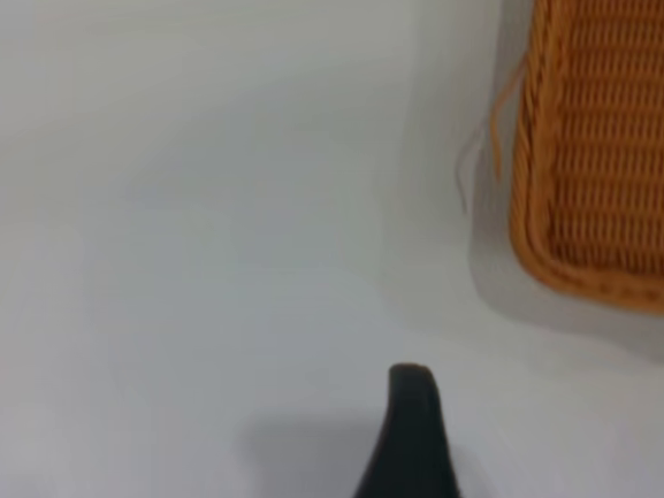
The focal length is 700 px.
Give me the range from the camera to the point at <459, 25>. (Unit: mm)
520mm.
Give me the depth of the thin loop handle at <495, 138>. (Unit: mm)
498mm.
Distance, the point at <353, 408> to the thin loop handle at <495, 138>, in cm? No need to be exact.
21cm.
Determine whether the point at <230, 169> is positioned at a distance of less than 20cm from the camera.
No.
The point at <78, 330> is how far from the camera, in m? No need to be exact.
0.48m.
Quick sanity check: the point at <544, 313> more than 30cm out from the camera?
Yes.
